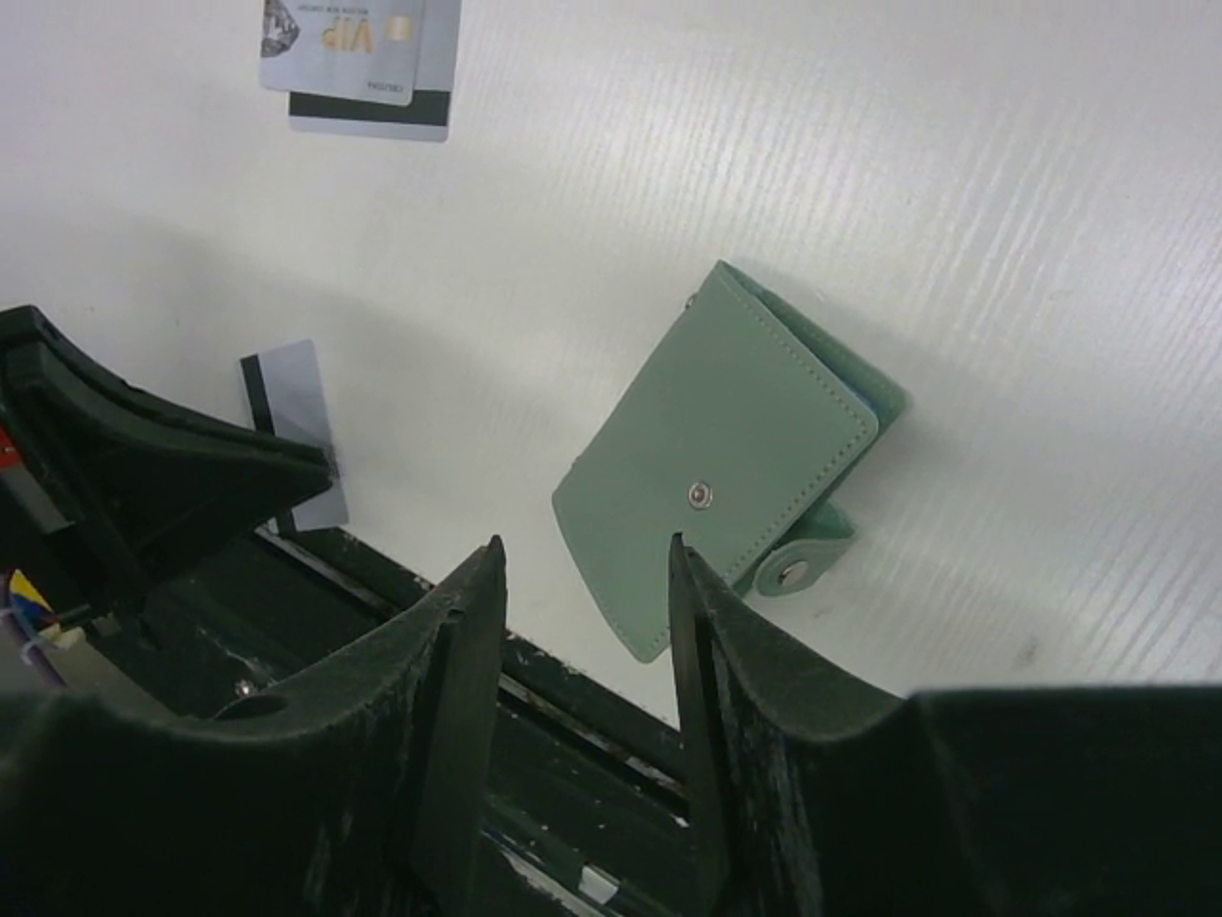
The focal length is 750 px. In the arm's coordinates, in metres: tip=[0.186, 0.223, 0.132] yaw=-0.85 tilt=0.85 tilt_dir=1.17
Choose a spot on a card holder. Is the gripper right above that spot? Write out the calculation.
Card holder: at (749, 415)
Where the gripper would land: (710, 499)
Gap right in the picture ≈ 0.010 m
Gap up in the picture ≈ 0.023 m
Picture right, in the arm's axes = (cos(yaw), sin(yaw)) = (cos(-0.85), sin(-0.85)) = (0.660, -0.751)
Picture up, in the arm's axes = (-sin(yaw), cos(yaw)) = (0.751, 0.660)
Move = gap right × picture right + gap up × picture up = 0.010 × (0.660, -0.751) + 0.023 × (0.751, 0.660) = (0.024, 0.008) m
New position = tip + move = (0.186, 0.223) + (0.024, 0.008) = (0.210, 0.231) m
Length of the move = √(0.024² + 0.008²) = 0.025 m
Lined up (within 0.02 m)? 0.025 ≥ 0.02, so no
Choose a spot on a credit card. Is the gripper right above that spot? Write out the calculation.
Credit card: at (325, 48)
Where the gripper would land: (710, 499)
Gap right in the picture ≈ -0.175 m
Gap up in the picture ≈ 0.167 m
Picture right, in the arm's axes = (cos(yaw), sin(yaw)) = (cos(-0.85), sin(-0.85)) = (0.660, -0.751)
Picture up, in the arm's axes = (-sin(yaw), cos(yaw)) = (0.751, 0.660)
Move = gap right × picture right + gap up × picture up = -0.175 × (0.660, -0.751) + 0.167 × (0.751, 0.660) = (0.010, 0.242) m
New position = tip + move = (0.186, 0.223) + (0.010, 0.242) = (0.196, 0.465) m
Length of the move = √(0.010² + 0.242²) = 0.242 m
Lined up (within 0.02 m)? 0.242 ≥ 0.02, so no
